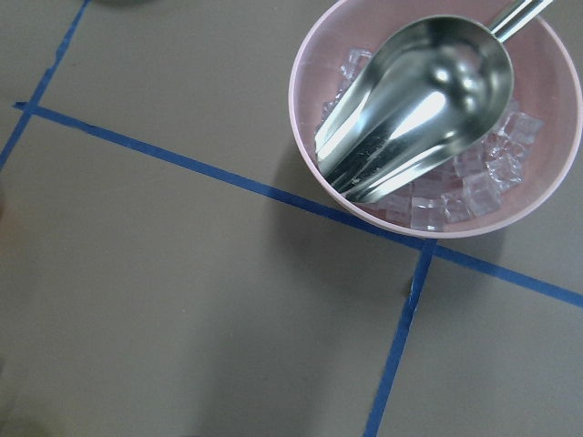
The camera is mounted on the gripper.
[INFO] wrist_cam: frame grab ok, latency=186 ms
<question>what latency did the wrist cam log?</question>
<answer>The wrist cam logged a latency of 186 ms.</answer>
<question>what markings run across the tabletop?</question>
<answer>crossing blue lines</answer>
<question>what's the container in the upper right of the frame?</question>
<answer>a pink bowl</answer>
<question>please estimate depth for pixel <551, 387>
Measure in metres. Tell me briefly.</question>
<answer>The depth is 0.338 m.</answer>
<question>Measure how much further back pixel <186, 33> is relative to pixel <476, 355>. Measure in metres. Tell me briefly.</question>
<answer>I'd say 0.081 m.</answer>
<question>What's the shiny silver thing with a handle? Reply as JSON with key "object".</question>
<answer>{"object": "metal scoop"}</answer>
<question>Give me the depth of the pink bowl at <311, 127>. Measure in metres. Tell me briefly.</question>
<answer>It's roughly 0.329 m from the lens.</answer>
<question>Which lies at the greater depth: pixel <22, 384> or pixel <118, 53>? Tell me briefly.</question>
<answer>Pixel <118, 53>, I'd say.</answer>
